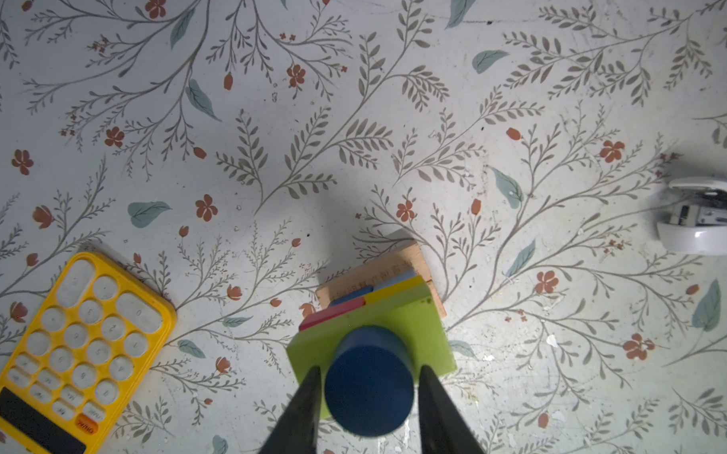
distance camera the point at <169, 228>
I need it in centimeters. Number only.
20.0
distance camera the point at <398, 22>
I need it in centimeters. Number only.
17.7
distance camera the point at <105, 413>
I need it in centimeters. Number only.
19.8
distance camera the point at <225, 439>
I need it in centimeters. Number only.
20.9
distance camera the point at <607, 324>
I need it in centimeters. Number only.
18.0
